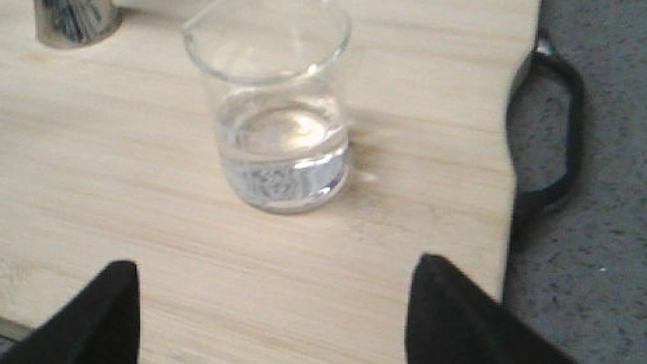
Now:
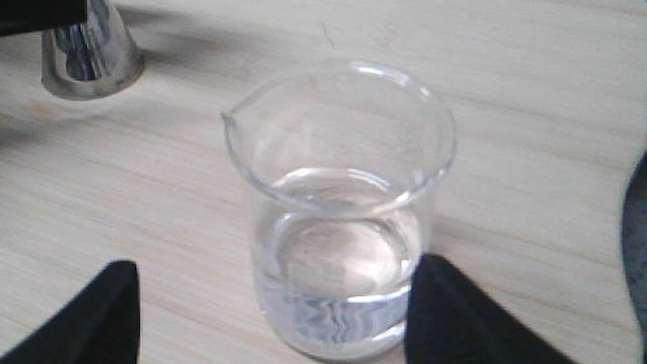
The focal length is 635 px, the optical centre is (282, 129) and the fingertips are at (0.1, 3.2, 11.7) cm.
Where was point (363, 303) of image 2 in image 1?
[301, 168]
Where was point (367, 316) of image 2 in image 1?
[306, 176]
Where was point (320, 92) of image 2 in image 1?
[256, 11]
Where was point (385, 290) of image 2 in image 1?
[316, 155]
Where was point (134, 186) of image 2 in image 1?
[120, 108]
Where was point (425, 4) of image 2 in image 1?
out of view
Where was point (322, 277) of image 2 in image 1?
[271, 149]
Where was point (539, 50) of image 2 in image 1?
out of view
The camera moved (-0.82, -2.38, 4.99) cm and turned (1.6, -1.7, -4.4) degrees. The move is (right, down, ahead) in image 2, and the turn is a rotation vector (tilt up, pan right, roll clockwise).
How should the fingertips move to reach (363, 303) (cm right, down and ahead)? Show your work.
Match in image 1: (301, 168)
Lens distortion: small
Corrected for the turn = (301, 168) rotated by (-1.6, 1.7, 4.4) degrees = (316, 188)
Disparity in y = 188 - 303 = -115 px
Pixels from centre = 188 - 129 = 59 px
Depth = (focal length · move down - pixels from centre · move ahead) / disparity = (635 · (-2.38) - 59 · 4.99) / (-115) = (-1511.3 - 294.41) / (-115) = -1805.71 / (-115) = 15.7 cm
Right of the camera = (x - centre x) · depth / focal length = (363 - 282) · 15.7 / 635 = 2.0 cm
Down from the camera = (y - centre y) · depth / focal length = (303 - 129) · 15.7 / 635 = 4.3 cm
Offset = (right, down, depth) - fingertips = (2.0, 4.3, 15.7) - (0.1, 3.2, 11.7) = (1.9, 1.1, 4.0) cm
Between the fingers? no
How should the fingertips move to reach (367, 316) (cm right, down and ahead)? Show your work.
Match in image 1: (306, 176)
Lens distortion: small
Corrected for the turn = (306, 176) rotated by (-1.6, 1.7, 4.4) degrees = (321, 196)
Disparity in y = 196 - 316 = -120 px
Pixels from centre = 196 - 129 = 67 px
Depth = (focal length · move down - pixels from centre · move ahead) / disparity = (635 · (-2.38) - 67 · 4.99) / (-120) = (-1511.3 - 334.33) / (-120) = -1845.63 / (-120) = 15.4 cm
Right of the camera = (x - centre x) · depth / focal length = (367 - 282) · 15.4 / 635 = 2.1 cm
Down from the camera = (y - centre y) · depth / focal length = (316 - 129) · 15.4 / 635 = 4.5 cm
Offset = (right, down, depth) - fingertips = (2.1, 4.5, 15.4) - (0.1, 3.2, 11.7) = (2.0, 1.3, 3.7) cm
Between the fingers? no
